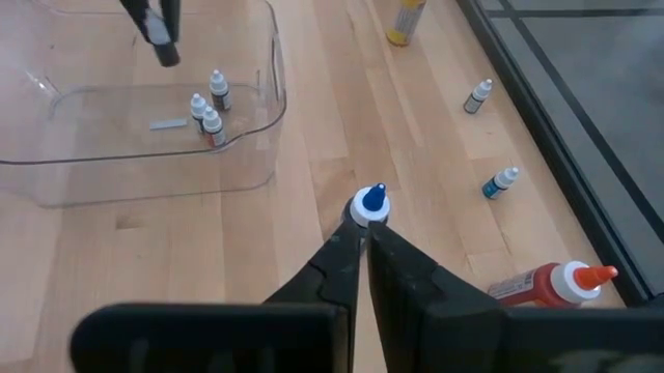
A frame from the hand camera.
**Question:** Estimate the distance between the fingertips and the blue-tipped bottle located at 370,203. Reply in plain English.
**Answer:** Distance from the fingertips to the blue-tipped bottle located at 370,203: 130 mm.

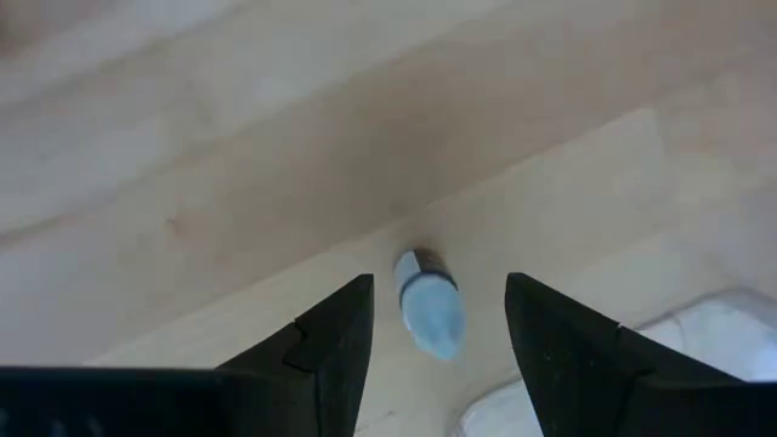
**Question:** Estimate the distance between the fingertips and the pale-capped bottle located at 427,305. Reply in plain English.
**Answer:** Distance from the fingertips to the pale-capped bottle located at 427,305: 23 mm.

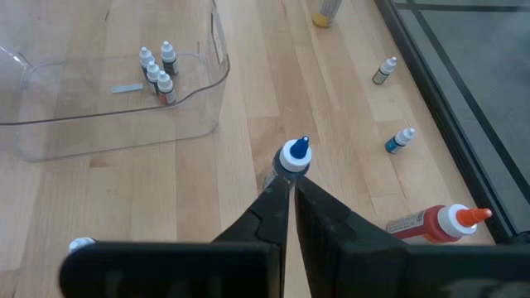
**Question:** Estimate the distance between the fingertips and the blue-capped bottle located at 295,156. Reply in plain English.
**Answer:** Distance from the fingertips to the blue-capped bottle located at 295,156: 129 mm.

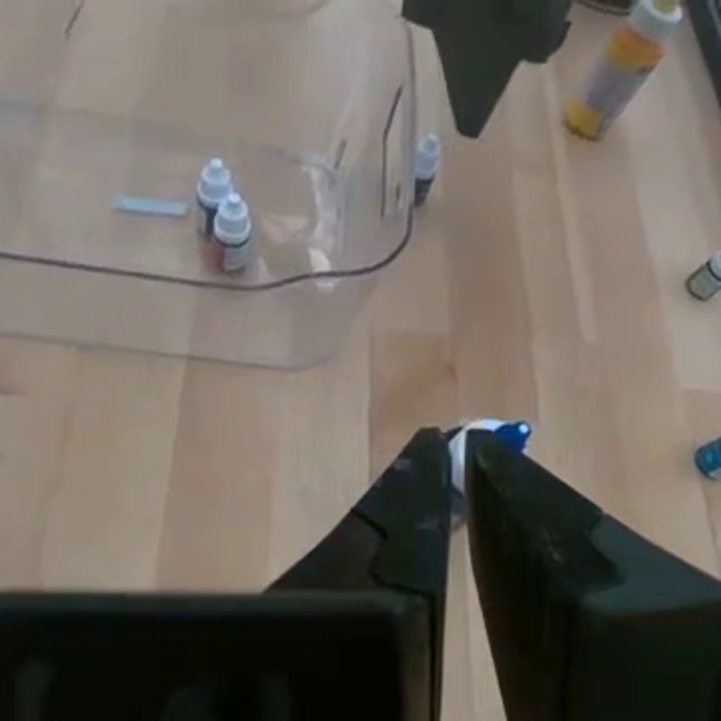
**Question:** Estimate the distance between the fingertips and the yellow-tipped bottle. Tell me briefly.
**Answer:** Distance from the fingertips to the yellow-tipped bottle: 396 mm.

